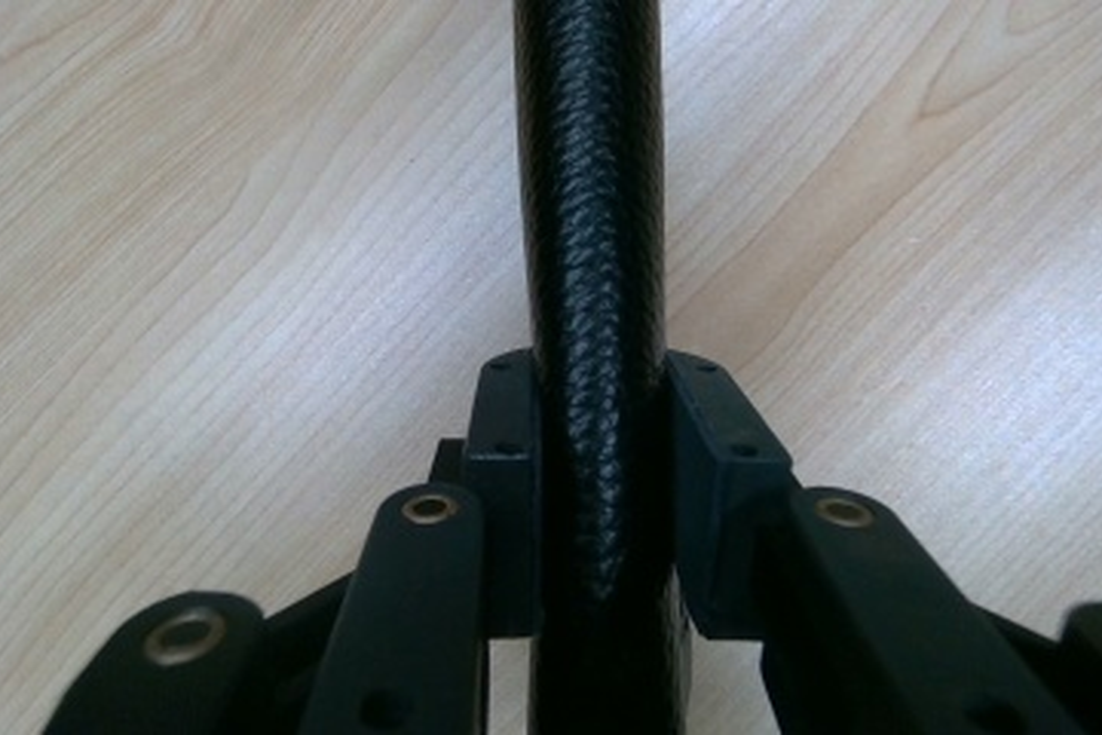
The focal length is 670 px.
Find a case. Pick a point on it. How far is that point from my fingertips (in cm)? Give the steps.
Where the fingertips would meet: at (589, 412), depth ≈ 11.4 cm
Case: at (589, 231), depth ≈ 9.4 cm
Forward = object depth - fingertip depth = 9.4 - 11.4 = -2.0 cm
Right of the fingertips ≈ -0.2 cm
Down from the fingertips ≈ -2.7 cm
Total distance = √(forward² + right² + down²) = √((-2.0)² + (-0.2)² + (-2.7)²) = 3.4 cm
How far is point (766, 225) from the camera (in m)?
0.174
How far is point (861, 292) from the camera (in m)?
0.169
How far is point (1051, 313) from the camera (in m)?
0.161
